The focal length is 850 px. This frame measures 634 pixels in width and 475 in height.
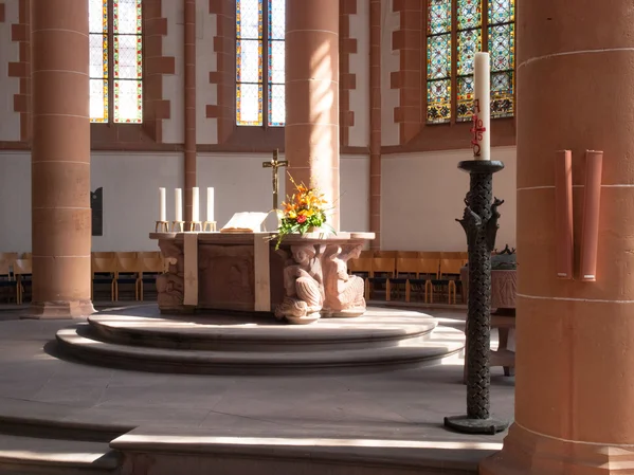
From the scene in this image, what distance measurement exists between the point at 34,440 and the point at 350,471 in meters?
2.28

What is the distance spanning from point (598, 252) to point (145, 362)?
199 inches

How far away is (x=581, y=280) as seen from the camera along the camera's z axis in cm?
372

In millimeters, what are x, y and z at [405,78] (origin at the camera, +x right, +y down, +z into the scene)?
(1814, -3240, 17296)

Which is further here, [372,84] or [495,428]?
[372,84]

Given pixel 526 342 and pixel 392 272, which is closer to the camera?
pixel 526 342

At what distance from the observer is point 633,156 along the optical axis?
370 centimetres

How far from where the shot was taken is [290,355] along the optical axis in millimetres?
7504

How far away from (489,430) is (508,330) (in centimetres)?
232

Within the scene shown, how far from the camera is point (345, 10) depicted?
1748 cm

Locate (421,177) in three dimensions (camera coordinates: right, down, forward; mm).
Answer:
(2117, -1219, 17124)

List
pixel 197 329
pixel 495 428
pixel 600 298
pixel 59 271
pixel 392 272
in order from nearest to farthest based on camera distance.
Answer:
pixel 600 298, pixel 495 428, pixel 197 329, pixel 59 271, pixel 392 272

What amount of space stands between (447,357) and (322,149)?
10.6ft

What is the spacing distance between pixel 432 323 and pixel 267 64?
10.3m

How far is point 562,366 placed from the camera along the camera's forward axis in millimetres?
3804

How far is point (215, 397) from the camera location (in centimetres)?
641

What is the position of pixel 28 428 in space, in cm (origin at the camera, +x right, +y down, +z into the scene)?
(-196, 130, 576)

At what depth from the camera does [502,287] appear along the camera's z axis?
20.8 ft

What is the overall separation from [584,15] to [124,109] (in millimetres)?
14972

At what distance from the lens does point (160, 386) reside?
22.6 ft

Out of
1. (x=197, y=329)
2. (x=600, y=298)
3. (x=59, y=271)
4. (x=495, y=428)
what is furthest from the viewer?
(x=59, y=271)

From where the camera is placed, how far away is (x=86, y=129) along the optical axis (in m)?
12.3

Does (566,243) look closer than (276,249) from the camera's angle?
Yes
